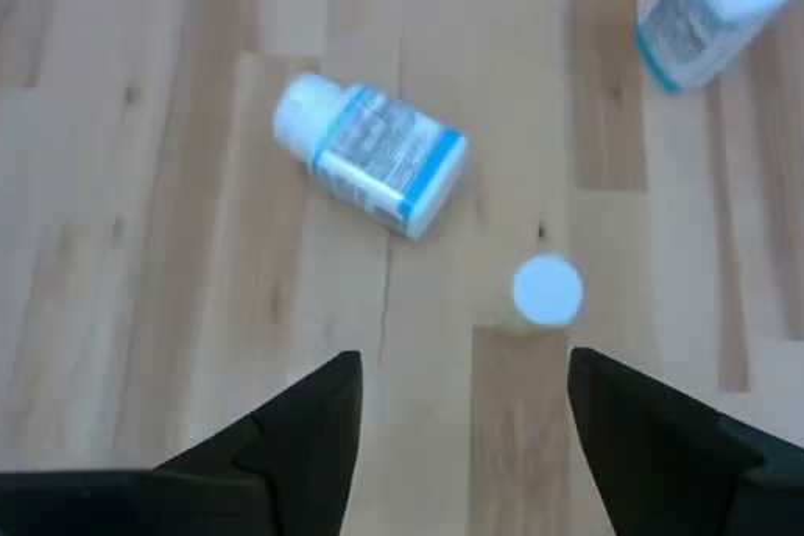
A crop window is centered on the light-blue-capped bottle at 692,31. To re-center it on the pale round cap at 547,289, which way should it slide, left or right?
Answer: left
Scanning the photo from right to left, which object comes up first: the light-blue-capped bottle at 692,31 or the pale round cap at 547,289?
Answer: the light-blue-capped bottle
